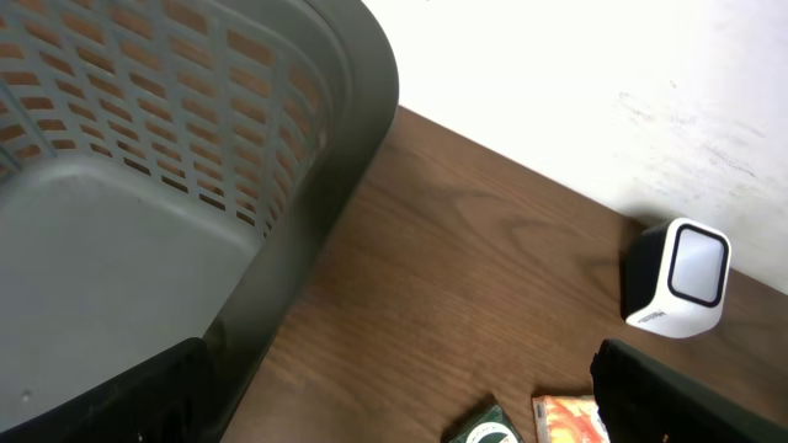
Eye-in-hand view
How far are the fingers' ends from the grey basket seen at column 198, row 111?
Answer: Around 23 cm to the grey basket seen at column 198, row 111.
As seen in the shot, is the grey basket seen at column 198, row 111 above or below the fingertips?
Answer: In the shot, the grey basket seen at column 198, row 111 is above the fingertips.
